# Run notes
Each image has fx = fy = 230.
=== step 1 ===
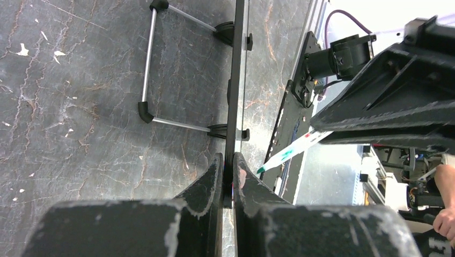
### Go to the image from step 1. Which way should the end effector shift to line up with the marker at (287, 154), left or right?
right

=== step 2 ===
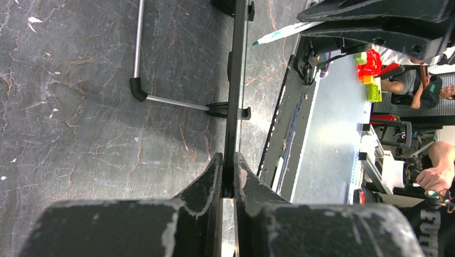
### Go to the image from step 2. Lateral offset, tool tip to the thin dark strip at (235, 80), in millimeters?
4 mm right

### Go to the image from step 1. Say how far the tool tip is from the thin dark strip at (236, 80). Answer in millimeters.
around 49 mm

